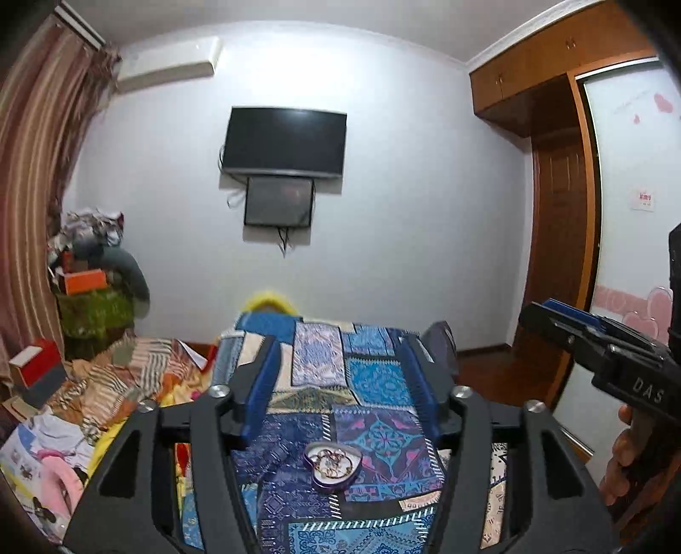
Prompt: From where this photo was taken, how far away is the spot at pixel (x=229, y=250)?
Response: Depth: 1505 mm.

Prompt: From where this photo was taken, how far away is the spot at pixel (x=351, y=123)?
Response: Depth: 1509 mm.

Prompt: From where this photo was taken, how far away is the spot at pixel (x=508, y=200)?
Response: Depth: 1843 mm.

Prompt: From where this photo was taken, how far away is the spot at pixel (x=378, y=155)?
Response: Depth: 1580 mm.

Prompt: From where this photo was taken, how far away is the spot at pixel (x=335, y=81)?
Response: Depth: 1429 mm.

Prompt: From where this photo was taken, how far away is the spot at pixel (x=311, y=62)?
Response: Depth: 1366 mm.

